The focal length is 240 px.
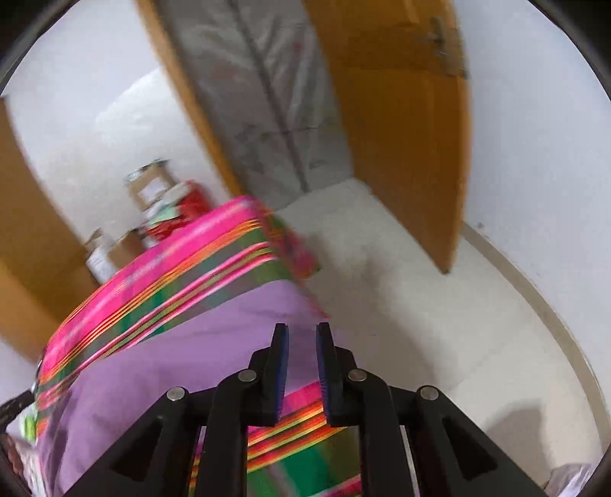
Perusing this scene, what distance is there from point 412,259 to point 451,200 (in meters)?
0.415

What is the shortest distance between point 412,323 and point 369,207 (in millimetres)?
803

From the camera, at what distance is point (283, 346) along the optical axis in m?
0.101

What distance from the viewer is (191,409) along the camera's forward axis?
2.52 inches

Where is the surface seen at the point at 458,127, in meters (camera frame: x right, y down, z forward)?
(0.451, -0.409, 0.474)

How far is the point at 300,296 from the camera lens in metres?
0.236

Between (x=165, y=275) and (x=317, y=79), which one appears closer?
(x=165, y=275)

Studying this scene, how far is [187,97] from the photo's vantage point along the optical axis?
0.772 metres

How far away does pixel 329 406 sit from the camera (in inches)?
2.69

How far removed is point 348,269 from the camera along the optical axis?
1134mm

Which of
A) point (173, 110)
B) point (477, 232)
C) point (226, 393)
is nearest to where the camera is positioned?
point (226, 393)

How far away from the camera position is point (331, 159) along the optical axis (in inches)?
61.26

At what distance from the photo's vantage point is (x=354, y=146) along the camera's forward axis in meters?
1.402

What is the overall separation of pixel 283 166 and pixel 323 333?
1.554 metres

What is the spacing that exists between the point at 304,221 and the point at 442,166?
960 millimetres

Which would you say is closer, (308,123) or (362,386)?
(362,386)

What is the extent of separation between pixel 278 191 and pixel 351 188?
517 millimetres

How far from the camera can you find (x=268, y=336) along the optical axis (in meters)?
0.203

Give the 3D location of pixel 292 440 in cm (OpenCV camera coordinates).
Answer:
(-0.8, 12.7, 13.9)

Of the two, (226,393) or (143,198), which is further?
(143,198)

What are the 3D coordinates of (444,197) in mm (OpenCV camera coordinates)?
(524, -263, 725)

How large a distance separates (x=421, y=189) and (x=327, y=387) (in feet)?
3.301

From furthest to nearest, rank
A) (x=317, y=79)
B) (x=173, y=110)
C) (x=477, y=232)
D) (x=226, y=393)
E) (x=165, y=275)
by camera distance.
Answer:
(x=317, y=79) → (x=477, y=232) → (x=173, y=110) → (x=165, y=275) → (x=226, y=393)
